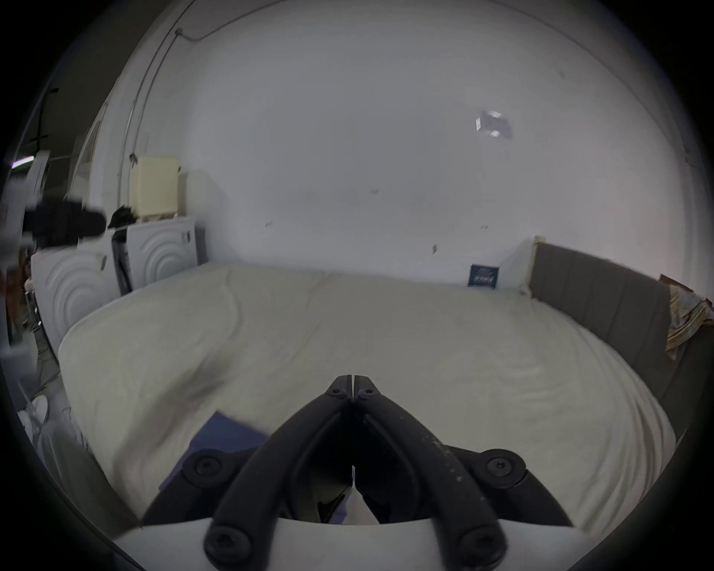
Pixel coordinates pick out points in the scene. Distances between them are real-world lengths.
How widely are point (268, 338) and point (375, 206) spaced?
2.811 feet

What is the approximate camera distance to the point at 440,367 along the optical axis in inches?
16.27

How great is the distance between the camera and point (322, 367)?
406mm

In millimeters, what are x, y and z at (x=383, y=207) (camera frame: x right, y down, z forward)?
(137, -410, 1053)

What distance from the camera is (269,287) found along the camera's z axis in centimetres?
82.3

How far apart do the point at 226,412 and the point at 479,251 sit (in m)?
1.226

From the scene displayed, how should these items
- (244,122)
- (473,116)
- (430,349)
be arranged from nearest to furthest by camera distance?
(430,349)
(473,116)
(244,122)

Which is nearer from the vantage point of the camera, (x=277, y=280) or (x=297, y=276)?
(x=277, y=280)

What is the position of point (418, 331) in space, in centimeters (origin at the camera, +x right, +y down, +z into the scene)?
(16.9, 12.6, 56.1)

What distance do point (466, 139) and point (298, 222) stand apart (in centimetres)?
106.2

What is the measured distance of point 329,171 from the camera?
3.416ft

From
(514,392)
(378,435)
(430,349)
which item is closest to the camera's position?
(378,435)

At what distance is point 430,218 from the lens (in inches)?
40.27

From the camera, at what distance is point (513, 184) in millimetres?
867

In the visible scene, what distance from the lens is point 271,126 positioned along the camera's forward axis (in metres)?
1.001

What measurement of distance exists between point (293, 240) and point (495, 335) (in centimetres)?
111.0

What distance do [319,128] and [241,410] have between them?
1.302 m

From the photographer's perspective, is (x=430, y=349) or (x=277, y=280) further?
(x=277, y=280)

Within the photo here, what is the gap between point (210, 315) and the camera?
551 millimetres

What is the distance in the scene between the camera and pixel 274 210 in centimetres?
116.3

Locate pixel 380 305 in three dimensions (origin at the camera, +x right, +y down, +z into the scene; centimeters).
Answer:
(7.9, 6.8, 72.5)

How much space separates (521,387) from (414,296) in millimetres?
540
